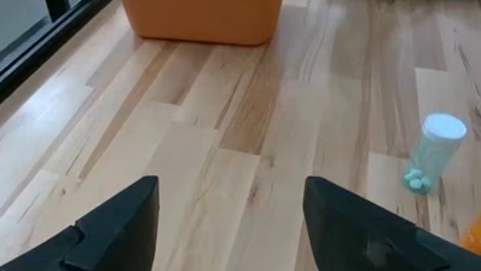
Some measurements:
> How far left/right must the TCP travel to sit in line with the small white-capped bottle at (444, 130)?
Just about 6.0 inches right.
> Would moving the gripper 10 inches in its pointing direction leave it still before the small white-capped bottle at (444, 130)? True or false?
False
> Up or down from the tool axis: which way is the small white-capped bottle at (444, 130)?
Move down.
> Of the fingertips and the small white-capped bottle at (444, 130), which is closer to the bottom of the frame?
The fingertips are nearer the bottom of the frame than the small white-capped bottle at (444, 130).
